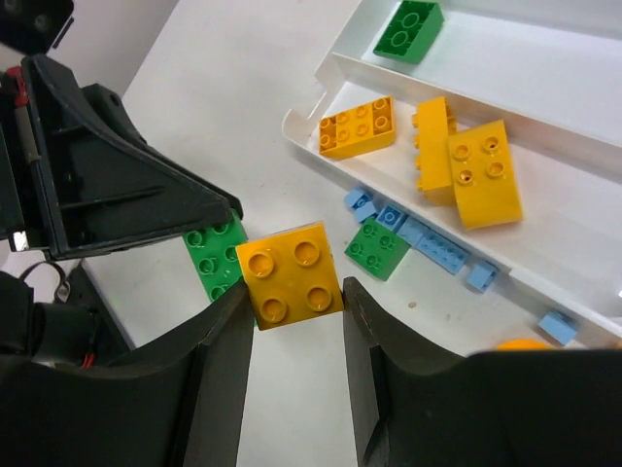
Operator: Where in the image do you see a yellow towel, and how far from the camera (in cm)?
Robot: I can't spot any yellow towel.
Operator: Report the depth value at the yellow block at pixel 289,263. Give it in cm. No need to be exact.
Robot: around 13 centimeters
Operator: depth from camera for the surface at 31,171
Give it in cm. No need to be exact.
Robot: around 19 centimeters
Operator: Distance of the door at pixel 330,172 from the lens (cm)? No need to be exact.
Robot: No door in view, so I can't say.
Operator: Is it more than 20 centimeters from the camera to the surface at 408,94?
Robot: yes
